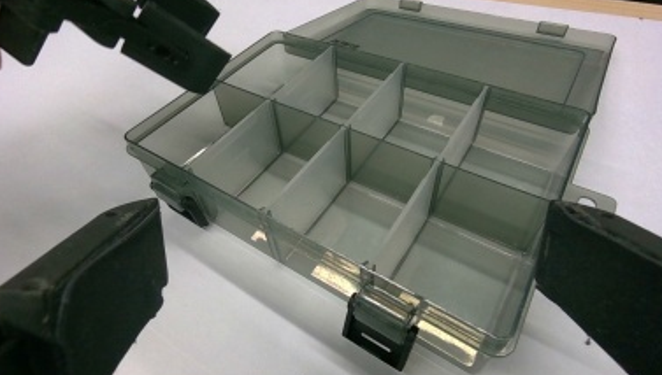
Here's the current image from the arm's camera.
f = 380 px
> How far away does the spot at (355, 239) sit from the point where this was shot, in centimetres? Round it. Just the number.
19
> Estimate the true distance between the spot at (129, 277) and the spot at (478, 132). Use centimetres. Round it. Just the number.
21
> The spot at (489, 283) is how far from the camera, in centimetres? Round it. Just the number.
17
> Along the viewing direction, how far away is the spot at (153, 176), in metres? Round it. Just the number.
0.18
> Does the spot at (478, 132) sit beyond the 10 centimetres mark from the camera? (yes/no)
Yes.
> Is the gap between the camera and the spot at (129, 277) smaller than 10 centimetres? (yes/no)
Yes.
